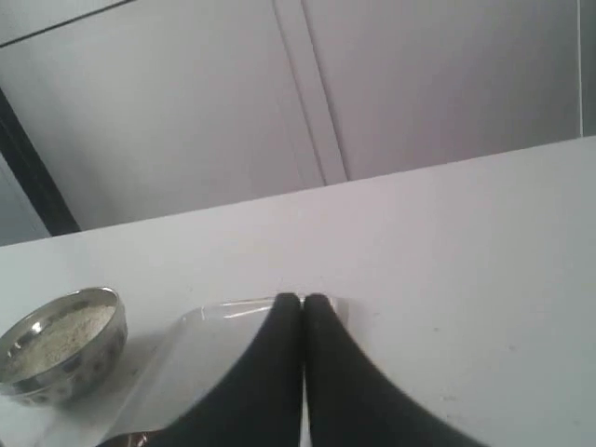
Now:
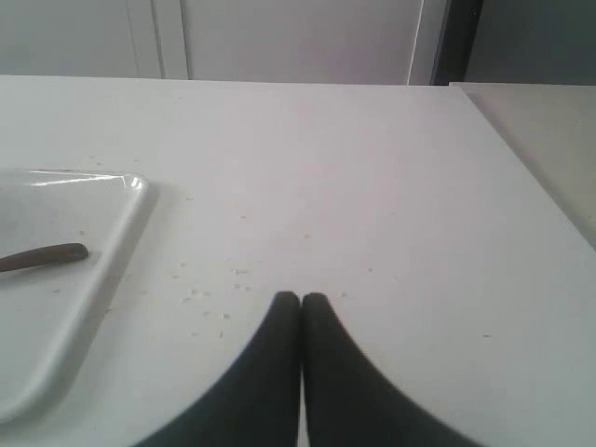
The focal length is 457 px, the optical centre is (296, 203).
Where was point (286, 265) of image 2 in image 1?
[497, 387]
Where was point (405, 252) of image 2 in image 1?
out of view
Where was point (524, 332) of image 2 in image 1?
out of view
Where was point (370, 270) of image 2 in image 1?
out of view
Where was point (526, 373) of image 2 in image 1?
out of view
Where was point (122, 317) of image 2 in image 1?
out of view
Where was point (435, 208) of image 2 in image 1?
out of view
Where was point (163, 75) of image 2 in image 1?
[324, 179]
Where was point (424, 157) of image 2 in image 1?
out of view
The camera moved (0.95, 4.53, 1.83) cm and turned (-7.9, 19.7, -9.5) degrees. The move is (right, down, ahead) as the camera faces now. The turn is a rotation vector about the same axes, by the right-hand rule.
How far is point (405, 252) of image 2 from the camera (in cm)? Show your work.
In image 1: out of view, so can't triangulate
Estimated depth ≈ 35.6 cm
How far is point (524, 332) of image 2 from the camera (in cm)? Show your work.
In image 1: out of view, so can't triangulate
Estimated depth ≈ 29.4 cm
